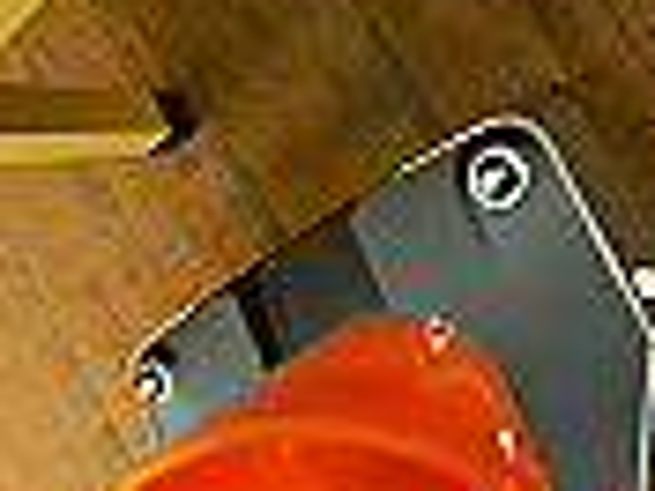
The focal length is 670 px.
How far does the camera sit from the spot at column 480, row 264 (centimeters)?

60.7

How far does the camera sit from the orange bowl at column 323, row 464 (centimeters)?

16.7

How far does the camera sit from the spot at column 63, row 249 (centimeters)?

137.2

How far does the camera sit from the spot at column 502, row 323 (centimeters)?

59.9

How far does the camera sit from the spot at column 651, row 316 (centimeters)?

53.0

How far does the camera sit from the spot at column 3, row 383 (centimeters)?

155.5

